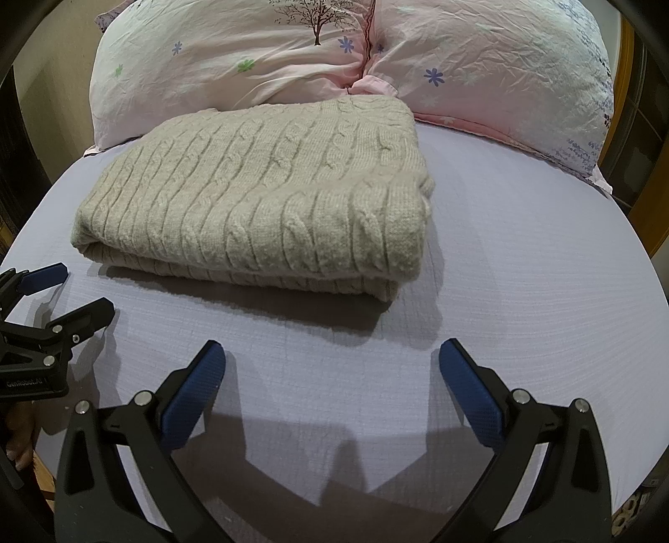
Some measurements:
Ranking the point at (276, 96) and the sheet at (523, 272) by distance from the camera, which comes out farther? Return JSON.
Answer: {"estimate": "point at (276, 96)"}
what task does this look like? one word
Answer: Folding
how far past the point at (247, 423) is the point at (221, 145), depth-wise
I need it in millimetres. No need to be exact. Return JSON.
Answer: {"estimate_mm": 38}
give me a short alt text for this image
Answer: Gripper over folded knit on bed
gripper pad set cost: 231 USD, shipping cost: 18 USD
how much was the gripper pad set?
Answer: The gripper pad set cost 231 USD.
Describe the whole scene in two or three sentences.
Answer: A folded cream cable-knit item lies on a pale lavender sheet, with two floral-print pillows behind it. Black gripper fingers with dark blue pads reach in from the bottom of the frame, and part of another similar gripper shows at the left edge.
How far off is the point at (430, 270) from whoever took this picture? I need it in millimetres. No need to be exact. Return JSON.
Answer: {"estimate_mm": 138}
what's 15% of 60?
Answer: It's 9
